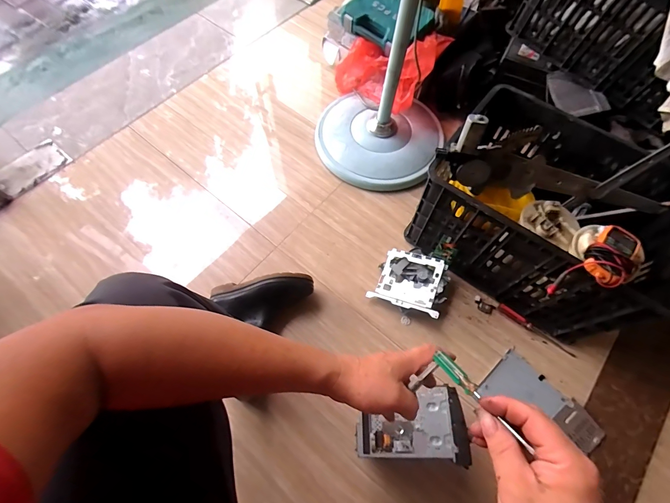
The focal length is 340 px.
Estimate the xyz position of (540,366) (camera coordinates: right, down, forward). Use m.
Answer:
(0.483, 0.269, 0.791)

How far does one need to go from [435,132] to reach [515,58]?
0.939 ft

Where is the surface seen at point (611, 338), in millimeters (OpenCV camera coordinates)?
(673, 211, 820)

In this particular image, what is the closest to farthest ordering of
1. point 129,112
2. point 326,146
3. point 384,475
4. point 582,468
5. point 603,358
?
point 582,468
point 384,475
point 603,358
point 326,146
point 129,112

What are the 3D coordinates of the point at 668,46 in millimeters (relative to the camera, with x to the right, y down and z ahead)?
(674, -414, 681)

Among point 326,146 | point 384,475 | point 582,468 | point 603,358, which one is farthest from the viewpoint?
point 326,146

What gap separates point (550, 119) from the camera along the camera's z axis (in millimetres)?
792

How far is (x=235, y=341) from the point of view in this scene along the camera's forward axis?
30.7 cm

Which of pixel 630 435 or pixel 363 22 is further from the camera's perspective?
pixel 363 22

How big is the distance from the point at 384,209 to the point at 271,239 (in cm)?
33.3

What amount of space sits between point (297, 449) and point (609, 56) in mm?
1145

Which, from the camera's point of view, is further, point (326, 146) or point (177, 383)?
point (326, 146)

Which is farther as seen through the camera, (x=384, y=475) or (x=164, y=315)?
(x=384, y=475)

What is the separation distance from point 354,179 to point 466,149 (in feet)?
1.321

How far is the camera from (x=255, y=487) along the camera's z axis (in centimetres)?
67.8

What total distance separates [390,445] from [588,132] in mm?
771

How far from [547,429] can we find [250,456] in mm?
620

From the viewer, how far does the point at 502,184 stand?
72.2 centimetres

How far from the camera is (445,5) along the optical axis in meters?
1.036

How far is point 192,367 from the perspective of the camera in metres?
0.285

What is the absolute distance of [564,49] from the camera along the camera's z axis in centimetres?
86.0

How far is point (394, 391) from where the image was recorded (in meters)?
0.334

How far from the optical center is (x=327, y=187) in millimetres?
1002
